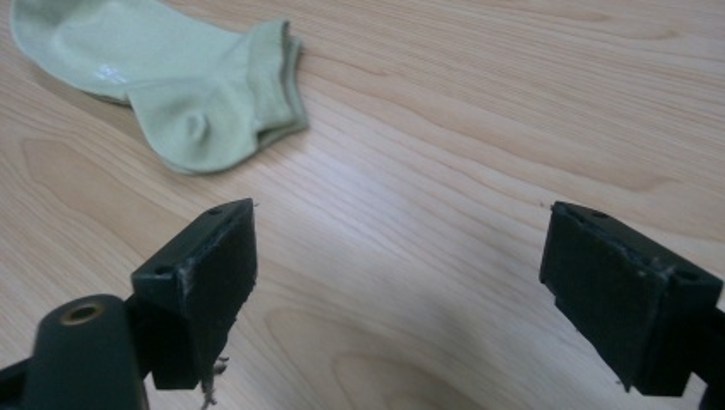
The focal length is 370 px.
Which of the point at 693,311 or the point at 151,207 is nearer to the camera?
the point at 693,311

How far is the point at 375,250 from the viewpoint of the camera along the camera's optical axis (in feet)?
0.481

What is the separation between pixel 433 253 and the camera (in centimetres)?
14.4

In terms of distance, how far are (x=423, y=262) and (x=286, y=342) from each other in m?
0.058

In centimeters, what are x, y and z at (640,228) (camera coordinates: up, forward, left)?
(-0.9, 14.3, -10.8)

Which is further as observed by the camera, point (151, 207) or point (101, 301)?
point (151, 207)

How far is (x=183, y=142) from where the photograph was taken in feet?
0.547

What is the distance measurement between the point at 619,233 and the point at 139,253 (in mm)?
166

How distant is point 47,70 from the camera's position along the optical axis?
210mm

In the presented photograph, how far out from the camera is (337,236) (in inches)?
5.94

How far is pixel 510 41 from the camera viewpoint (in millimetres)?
202

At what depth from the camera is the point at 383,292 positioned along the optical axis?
0.453 ft

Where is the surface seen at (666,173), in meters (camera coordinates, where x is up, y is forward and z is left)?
(0.013, 0.155, -0.128)

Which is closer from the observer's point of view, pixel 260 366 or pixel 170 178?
pixel 260 366

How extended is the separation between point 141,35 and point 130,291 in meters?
0.164

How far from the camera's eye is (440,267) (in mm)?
141

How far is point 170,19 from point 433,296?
226mm
